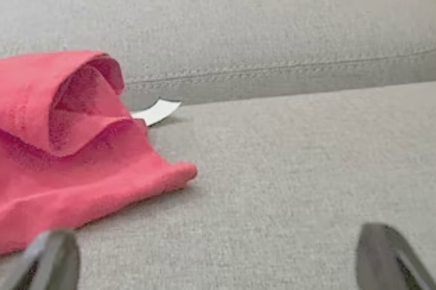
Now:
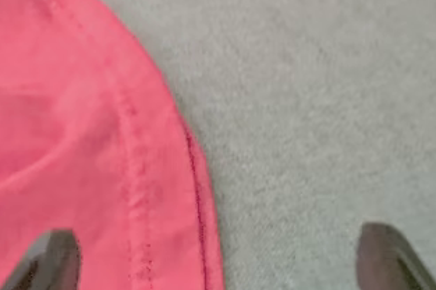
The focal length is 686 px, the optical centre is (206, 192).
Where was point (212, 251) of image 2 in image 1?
out of view
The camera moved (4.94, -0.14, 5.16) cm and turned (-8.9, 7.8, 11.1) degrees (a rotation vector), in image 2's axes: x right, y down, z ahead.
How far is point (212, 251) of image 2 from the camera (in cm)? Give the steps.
Same point in image 1: out of view, so can't triangulate
Depth by eye ~ 16.6 cm
